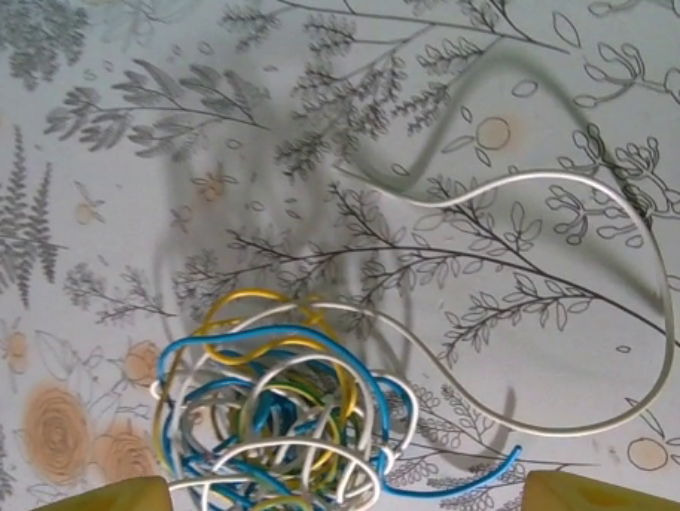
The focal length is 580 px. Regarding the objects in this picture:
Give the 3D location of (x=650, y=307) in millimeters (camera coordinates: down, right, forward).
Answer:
(13, 75, 139)

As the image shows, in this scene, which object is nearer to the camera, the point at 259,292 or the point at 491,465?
the point at 491,465

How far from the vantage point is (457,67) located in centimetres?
16.4

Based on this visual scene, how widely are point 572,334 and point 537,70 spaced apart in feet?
0.227

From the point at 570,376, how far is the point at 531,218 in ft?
0.137

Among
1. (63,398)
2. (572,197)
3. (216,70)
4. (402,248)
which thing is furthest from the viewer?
(63,398)

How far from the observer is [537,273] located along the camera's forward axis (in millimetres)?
151

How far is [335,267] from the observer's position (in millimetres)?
178

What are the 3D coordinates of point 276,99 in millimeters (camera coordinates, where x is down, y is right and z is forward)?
(-51, -21, 191)

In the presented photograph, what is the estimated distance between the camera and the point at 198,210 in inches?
7.99

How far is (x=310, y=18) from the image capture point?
0.186 m

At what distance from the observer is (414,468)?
0.164 metres

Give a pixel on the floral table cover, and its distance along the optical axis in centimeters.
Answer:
[39,222], 24.1 centimeters

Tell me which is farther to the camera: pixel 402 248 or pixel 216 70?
pixel 216 70

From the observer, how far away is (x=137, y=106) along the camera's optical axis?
21.9cm

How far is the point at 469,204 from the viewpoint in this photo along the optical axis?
0.160m

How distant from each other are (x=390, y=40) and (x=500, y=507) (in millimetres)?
135

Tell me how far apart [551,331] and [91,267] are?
0.171 metres
